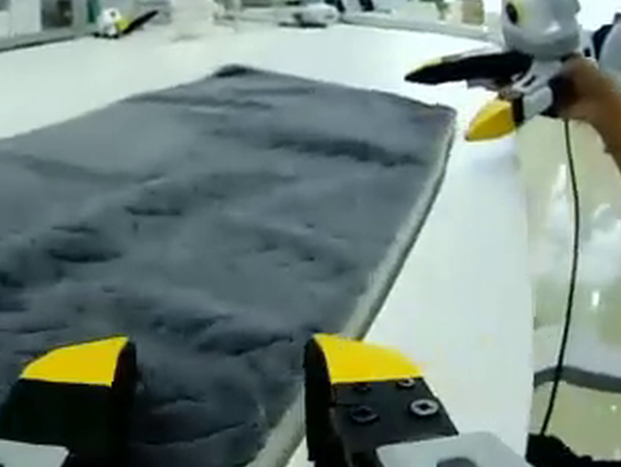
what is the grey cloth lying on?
a white table

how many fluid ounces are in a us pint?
16 fluid ounces

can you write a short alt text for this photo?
a robot gripper with yellow-tipped jaws reaches over a grey cloth spread on a white table.

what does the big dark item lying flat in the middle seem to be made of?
soft, fuzzy fabric

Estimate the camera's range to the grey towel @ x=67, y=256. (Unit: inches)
around 7.0 in

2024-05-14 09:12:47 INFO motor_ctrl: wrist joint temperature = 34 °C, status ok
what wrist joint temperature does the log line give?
the log gives a wrist joint temperature of 34 °c.

